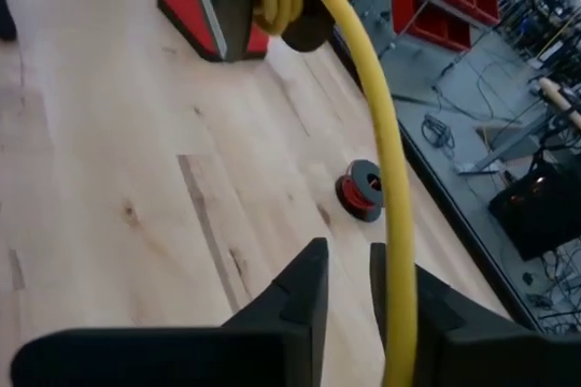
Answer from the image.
Query: Which side of the red block at column 193, row 25 is its near side to the gripper, left or right, as the camera sees it?
A. right
B. left
Result: A
Query: Splitting the image with a vertical line between the red block at column 193, row 25 and the spool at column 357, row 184, is the red block at column 193, row 25 in the right or left part?
A. left
B. right
Result: A
Query: In pixel coordinates with the origin at the top-left and y increasing downward, which has the larger y value: the red block at column 193, row 25 or the spool?
A. the spool
B. the red block
Result: A
